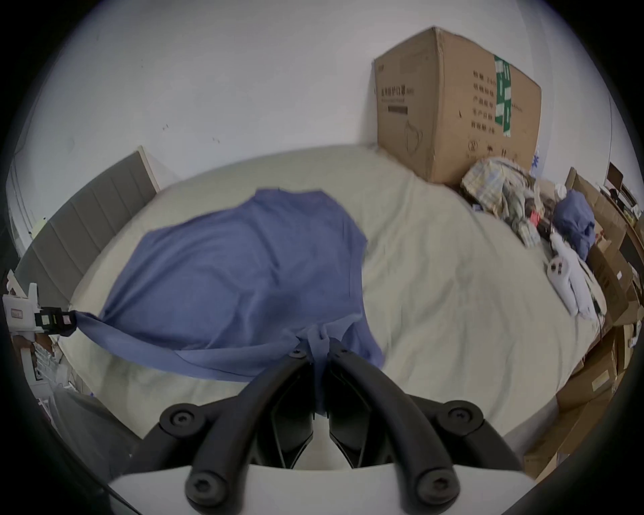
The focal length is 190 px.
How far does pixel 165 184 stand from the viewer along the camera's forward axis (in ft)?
3.242

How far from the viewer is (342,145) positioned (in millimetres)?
924

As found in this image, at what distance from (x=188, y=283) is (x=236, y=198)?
34.0 cm

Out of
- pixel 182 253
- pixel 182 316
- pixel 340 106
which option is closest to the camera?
pixel 182 316

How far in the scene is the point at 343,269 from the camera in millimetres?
290

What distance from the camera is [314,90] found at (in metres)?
0.731

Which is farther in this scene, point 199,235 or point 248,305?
point 199,235

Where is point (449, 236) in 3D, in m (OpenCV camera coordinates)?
(0.250, -0.042, 0.321)

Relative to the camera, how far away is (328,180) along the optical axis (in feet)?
1.787

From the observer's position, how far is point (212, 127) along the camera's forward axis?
80.7 centimetres

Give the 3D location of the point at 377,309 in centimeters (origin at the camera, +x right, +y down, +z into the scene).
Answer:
(7.2, 6.8, 23.8)

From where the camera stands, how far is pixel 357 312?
236 millimetres

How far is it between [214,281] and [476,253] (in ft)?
1.551

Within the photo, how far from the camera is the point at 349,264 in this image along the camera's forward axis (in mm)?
295

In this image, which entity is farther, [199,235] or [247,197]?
[247,197]

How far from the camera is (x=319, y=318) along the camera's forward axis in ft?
0.748

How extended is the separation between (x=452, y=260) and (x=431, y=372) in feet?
0.640

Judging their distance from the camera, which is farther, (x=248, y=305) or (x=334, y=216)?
(x=334, y=216)

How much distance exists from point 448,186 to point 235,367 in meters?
0.678

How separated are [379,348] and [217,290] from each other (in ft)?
0.824

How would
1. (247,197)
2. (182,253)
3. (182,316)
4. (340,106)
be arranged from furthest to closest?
1. (340,106)
2. (247,197)
3. (182,253)
4. (182,316)

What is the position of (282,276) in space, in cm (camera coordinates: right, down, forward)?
(-5.9, 2.8, 28.0)

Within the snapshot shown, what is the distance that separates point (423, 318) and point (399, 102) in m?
0.772
